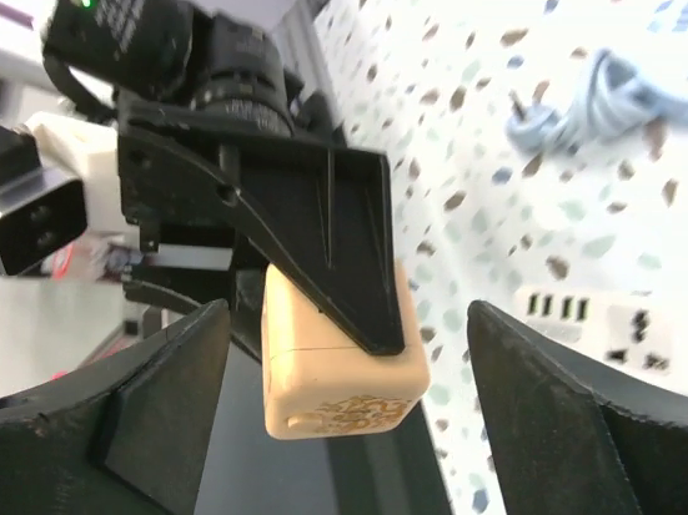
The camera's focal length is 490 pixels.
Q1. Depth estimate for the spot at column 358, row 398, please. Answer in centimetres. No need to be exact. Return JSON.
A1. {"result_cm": 17}

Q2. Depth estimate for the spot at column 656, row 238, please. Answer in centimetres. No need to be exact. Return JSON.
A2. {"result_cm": 29}

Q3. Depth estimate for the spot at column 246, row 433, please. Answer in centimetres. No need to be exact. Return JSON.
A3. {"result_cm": 54}

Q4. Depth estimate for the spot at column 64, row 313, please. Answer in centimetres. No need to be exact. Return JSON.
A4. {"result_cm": 222}

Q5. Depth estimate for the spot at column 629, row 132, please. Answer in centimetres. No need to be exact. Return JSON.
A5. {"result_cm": 32}

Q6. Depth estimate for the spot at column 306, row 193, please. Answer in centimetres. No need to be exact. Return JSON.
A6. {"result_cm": 19}

